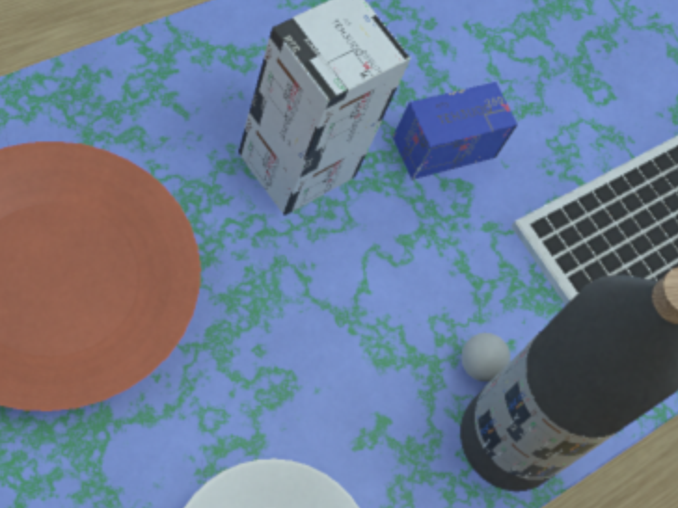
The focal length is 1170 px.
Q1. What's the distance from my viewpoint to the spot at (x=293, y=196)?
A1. 96.2 cm

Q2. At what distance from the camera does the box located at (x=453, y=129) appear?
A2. 99.2 cm

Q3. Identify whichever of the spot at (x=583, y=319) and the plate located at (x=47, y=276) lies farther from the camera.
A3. the plate located at (x=47, y=276)

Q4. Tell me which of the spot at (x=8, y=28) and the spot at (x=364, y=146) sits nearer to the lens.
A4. the spot at (x=364, y=146)

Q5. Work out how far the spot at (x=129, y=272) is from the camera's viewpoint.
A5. 94.0 cm

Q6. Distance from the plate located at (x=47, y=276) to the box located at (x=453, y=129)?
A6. 35.2 cm

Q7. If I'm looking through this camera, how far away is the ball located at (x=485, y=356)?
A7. 93.6 cm

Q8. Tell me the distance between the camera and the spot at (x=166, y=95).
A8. 101.8 cm

